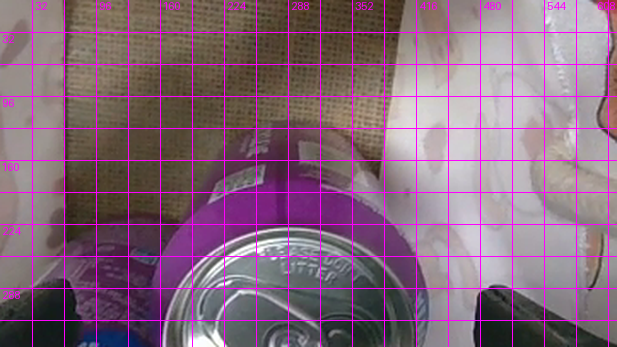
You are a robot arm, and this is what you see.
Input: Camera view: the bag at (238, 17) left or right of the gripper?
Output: left
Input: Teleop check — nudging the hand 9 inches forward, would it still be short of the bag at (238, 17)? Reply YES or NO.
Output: NO
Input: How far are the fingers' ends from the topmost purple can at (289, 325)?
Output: approximately 0.4 inches
